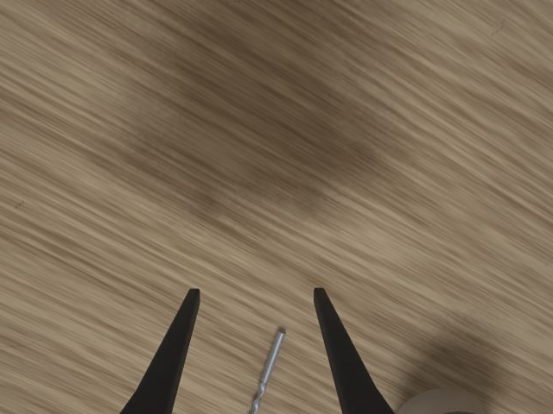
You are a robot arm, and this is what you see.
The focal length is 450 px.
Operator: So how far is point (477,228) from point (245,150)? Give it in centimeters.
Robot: approx. 9.6cm
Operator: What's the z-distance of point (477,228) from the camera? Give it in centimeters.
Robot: approx. 17.9cm
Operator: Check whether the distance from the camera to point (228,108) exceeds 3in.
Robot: yes
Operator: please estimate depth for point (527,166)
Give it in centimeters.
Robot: approx. 17.3cm
